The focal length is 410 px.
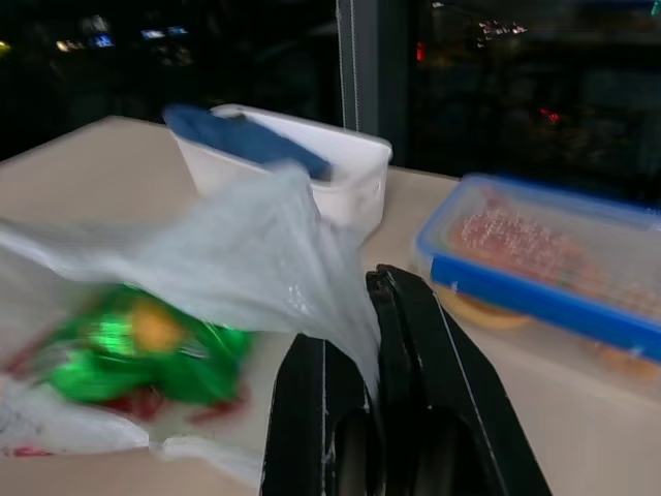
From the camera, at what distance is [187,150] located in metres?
0.461

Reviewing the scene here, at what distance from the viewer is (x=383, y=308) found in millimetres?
72

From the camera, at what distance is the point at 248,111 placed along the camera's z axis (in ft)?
1.665

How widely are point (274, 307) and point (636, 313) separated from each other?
0.855 ft

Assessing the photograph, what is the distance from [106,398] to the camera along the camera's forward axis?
9.02 inches

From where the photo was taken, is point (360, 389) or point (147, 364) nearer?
point (360, 389)

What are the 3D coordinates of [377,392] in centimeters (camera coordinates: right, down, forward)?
(0.8, 2.2, 6.3)

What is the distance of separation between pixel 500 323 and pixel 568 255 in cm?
7.3

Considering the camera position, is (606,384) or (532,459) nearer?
(532,459)

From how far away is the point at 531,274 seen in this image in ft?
0.915

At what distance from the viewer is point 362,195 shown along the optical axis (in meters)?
0.386

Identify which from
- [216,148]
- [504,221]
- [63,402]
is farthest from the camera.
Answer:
[216,148]

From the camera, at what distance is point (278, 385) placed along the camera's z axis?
61 millimetres

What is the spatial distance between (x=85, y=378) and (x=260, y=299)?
0.196 m

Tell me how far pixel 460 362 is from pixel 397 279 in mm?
20

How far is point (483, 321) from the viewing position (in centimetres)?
32.7

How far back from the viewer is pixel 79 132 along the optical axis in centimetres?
81.3

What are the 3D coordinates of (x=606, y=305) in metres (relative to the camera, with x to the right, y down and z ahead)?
(0.173, 0.036, 0.247)

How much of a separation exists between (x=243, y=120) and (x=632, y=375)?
0.452 meters

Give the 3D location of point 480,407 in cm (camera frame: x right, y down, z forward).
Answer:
(2.2, 2.3, 5.8)

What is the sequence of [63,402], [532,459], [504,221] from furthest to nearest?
[504,221], [63,402], [532,459]

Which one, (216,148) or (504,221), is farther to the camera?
(216,148)

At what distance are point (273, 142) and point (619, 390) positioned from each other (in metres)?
0.392
